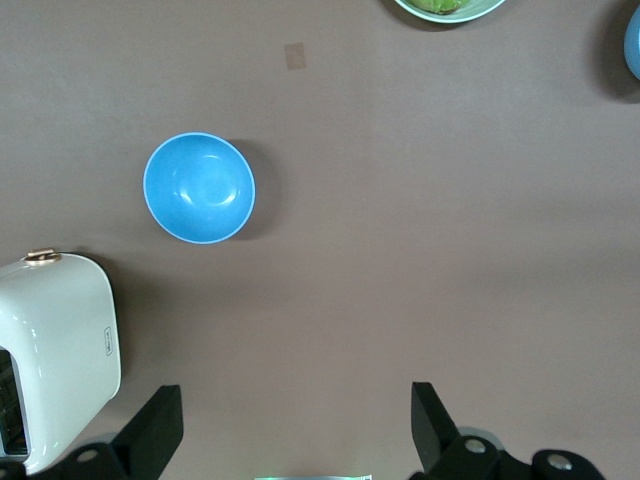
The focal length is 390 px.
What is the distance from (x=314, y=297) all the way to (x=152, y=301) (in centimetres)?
23.5

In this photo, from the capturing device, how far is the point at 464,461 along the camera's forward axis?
0.320 feet

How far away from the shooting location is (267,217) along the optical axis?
53.2 cm

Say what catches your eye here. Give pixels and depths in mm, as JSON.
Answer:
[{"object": "white toaster", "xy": [60, 350], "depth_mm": 436}]

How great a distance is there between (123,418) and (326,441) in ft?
1.059

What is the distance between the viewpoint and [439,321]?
0.569 meters

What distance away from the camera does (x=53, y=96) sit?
49.5 centimetres

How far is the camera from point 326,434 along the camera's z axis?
0.613m

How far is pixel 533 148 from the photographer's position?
0.513 meters

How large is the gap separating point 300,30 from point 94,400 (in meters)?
0.547

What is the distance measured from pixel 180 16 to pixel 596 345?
73.9 cm

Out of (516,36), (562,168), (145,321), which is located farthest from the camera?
(145,321)

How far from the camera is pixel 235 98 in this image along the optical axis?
497 millimetres

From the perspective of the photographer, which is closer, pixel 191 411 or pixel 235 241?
pixel 235 241

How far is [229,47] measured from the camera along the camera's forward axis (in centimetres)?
48.3

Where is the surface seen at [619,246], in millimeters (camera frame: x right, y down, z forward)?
(420, 3, 544)

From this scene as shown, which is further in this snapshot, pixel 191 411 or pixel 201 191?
pixel 191 411

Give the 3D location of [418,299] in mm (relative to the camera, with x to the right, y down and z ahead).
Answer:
(138, 80, 561)
